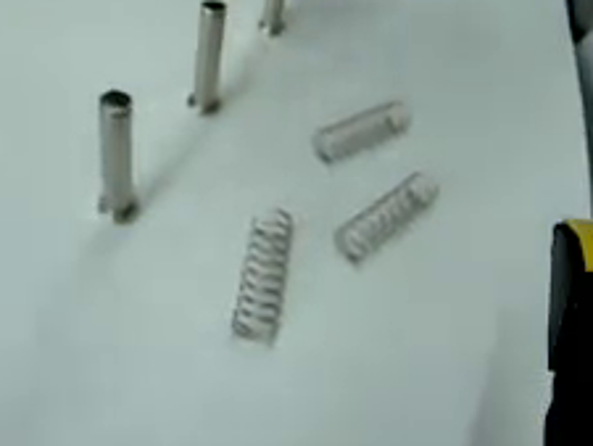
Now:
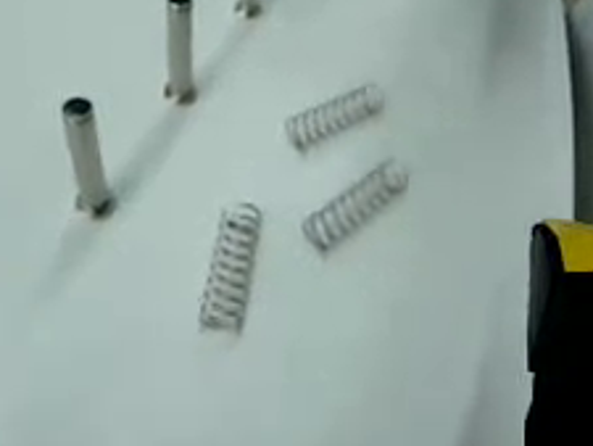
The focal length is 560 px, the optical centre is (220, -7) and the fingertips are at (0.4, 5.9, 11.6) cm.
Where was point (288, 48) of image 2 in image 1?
[312, 66]
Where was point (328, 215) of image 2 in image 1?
[359, 225]
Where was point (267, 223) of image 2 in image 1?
[299, 231]
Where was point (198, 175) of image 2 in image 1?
[225, 183]
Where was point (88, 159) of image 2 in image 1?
[120, 158]
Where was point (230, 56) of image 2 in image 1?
[254, 72]
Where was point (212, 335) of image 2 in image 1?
[243, 339]
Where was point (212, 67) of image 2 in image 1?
[234, 81]
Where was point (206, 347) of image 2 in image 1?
[235, 350]
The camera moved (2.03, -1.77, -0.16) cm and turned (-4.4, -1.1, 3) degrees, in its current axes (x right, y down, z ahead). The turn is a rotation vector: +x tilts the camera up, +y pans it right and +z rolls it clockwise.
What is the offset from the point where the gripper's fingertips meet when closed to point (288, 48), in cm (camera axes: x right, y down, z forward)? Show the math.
Match in image 1: (312, 66)
Lens distortion: small
Without the rotation = (312, 66) rotated by (4.4, 1.1, -3) degrees = (325, 18)
Disparity in x = 325 - 288 = 37 px
Pixels from centre = 325 - 220 = 105 px
Depth = (focal length * move right - pixels from centre * move ahead) / disparity = (560 * 2.03 - 105 * (-0.16)) / 37 = (1136.8 - (-16.8)) / 37 = 1153.6 / 37 = 31.2 cm
Right of the camera = (x - centre x) * depth / focal length = (288 - 220) * 31.2 / 560 = 3.8 cm
Down from the camera = (y - centre y) * depth / focal length = (48 - (-7)) * 31.2 / 560 = 3.1 cm
From the fingertips = (right, down, depth) - fingertips = (3.8, 3.1, 31.2) - (0.4, 5.9, 11.6) = (3.4, -2.8, 19.6) cm
Would closing now pinch that exact spot? no
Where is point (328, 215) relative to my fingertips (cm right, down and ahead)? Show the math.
Match in image 1: (359, 225)
Lens distortion: too large to triangulate
Depth by eye: about 21.4 cm
Right of the camera: about 4.4 cm
Down from the camera: about 9.1 cm
From the fingertips = (right, down, depth) - fingertips = (4.4, 9.1, 21.4) - (0.4, 5.9, 11.6) = (4.0, 3.2, 9.8) cm
Would closing now pinch that exact spot? no
